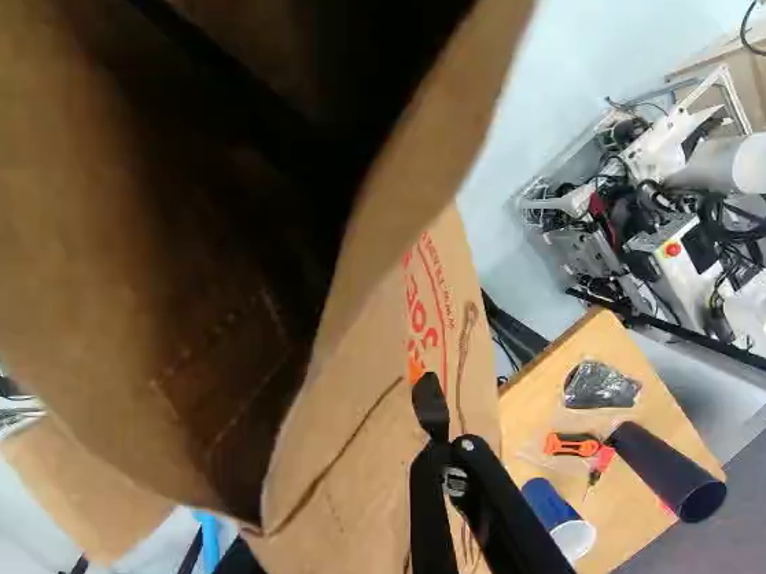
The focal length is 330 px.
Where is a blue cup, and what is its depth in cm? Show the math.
Location: (573, 533)
Edges: (534, 478), (587, 552)
Size in pixels = sqrt((587 - 534)^2 + (552 - 478)^2) = 91 px
True size: about 16.2 cm
Distance = focal length * true size / size in pixels = 330 * 16.2 / 91 = 58.7 cm
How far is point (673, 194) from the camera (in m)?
0.762
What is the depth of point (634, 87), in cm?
106.1
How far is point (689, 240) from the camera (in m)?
0.756
